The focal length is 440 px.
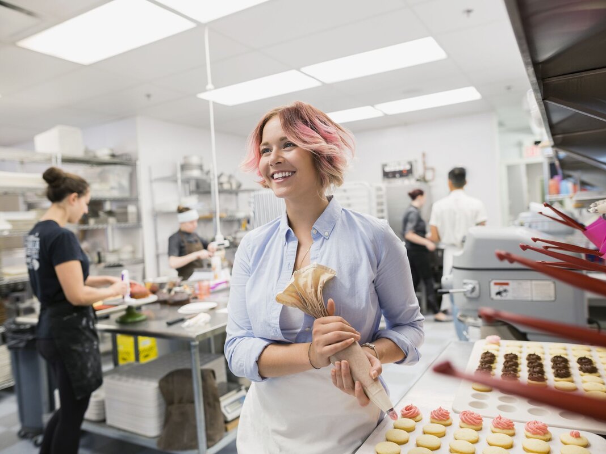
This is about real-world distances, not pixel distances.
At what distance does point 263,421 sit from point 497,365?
82 centimetres

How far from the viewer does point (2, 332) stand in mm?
4288

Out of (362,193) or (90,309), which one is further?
(362,193)

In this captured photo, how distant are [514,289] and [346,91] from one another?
392 centimetres

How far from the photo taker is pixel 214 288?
363 cm

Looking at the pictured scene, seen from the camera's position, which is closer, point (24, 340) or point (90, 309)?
point (90, 309)

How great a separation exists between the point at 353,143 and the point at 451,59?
366 centimetres

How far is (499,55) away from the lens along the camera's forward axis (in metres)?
4.32

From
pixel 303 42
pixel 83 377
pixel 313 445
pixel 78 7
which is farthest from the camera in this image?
pixel 303 42

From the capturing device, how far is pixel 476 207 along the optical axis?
15.1 feet

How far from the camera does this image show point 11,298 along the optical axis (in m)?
4.88

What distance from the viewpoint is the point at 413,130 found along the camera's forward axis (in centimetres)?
750

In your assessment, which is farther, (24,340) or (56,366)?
(24,340)

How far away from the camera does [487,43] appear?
3.99 meters

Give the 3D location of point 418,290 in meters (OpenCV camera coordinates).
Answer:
(1.60, 0.88, 6.14)

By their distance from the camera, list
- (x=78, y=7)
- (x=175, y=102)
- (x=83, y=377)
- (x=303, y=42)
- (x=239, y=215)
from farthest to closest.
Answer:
(x=239, y=215)
(x=175, y=102)
(x=303, y=42)
(x=78, y=7)
(x=83, y=377)

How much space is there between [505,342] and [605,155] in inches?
29.7

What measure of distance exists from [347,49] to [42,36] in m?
2.41

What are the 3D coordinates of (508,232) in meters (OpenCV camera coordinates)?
(0.87, 0.03, 1.88)

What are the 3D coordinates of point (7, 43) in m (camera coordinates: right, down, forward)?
(-2.22, -1.38, 3.27)

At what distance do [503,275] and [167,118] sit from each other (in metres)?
5.38

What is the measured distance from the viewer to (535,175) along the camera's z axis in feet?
29.6

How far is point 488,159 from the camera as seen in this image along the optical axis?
273 inches
